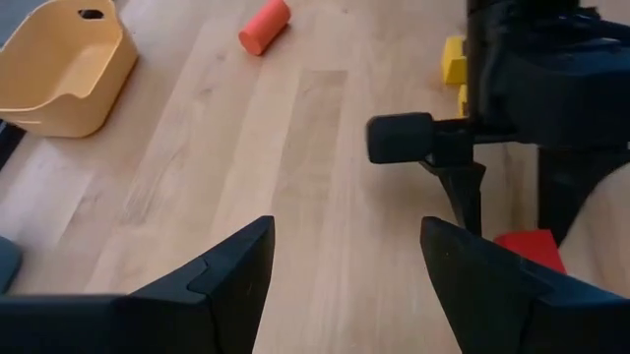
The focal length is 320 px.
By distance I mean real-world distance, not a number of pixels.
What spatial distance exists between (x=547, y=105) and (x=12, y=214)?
1.395 ft

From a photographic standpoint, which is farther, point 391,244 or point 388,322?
point 391,244

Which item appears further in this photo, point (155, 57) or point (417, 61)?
point (155, 57)

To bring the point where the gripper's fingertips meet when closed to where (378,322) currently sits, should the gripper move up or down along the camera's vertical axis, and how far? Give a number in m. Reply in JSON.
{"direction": "down", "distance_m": 0.078}

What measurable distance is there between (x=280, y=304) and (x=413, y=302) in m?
0.095

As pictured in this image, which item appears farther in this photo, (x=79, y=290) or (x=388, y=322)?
(x=79, y=290)

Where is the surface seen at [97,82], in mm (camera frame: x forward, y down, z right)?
(313, -98, -218)

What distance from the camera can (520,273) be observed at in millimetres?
66

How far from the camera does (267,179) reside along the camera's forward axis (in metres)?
0.280

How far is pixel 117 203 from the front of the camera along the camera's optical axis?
0.946 ft

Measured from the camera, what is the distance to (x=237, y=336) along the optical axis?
74 mm

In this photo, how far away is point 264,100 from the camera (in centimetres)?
32.2

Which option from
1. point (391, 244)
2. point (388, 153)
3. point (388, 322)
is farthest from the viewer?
point (391, 244)

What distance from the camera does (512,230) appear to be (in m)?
0.233

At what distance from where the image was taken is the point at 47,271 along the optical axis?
0.265 m

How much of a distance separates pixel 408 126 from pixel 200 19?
339mm

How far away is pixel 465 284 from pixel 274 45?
1.116 ft

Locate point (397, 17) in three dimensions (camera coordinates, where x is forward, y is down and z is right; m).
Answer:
(0.352, -0.181, 0.089)

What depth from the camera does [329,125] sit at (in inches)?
11.72

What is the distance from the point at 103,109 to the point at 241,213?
0.196m

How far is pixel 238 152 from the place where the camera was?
297 millimetres

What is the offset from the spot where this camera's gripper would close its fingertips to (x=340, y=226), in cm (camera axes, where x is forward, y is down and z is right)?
(14.3, 1.8, 0.8)

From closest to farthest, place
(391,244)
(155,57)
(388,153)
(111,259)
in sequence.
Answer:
1. (388,153)
2. (391,244)
3. (111,259)
4. (155,57)

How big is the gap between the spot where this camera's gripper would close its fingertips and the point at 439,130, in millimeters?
113

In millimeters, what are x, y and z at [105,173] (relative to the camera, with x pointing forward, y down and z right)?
(306, -7, -204)

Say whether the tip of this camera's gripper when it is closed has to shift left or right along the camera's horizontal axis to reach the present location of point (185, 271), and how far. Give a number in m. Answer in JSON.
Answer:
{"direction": "left", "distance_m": 0.038}

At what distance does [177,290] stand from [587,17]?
0.218 meters
